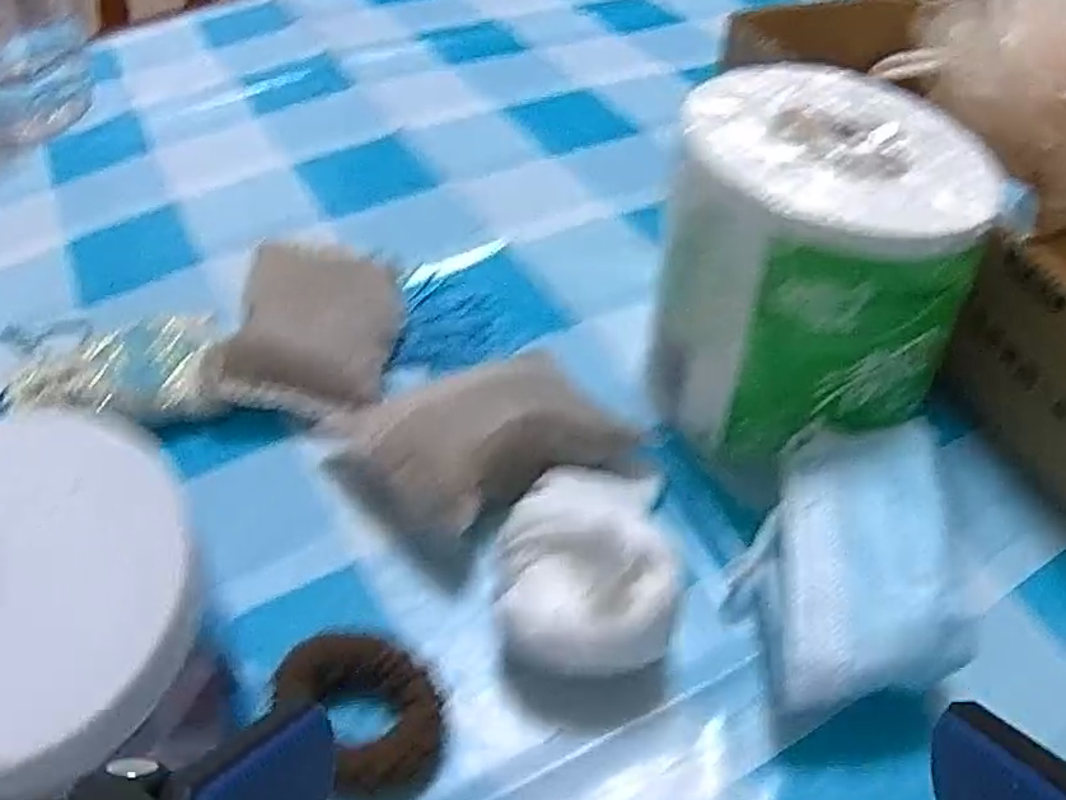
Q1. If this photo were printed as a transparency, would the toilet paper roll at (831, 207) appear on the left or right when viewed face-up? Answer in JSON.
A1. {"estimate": "right"}

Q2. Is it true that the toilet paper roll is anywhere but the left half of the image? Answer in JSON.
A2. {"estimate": "yes"}

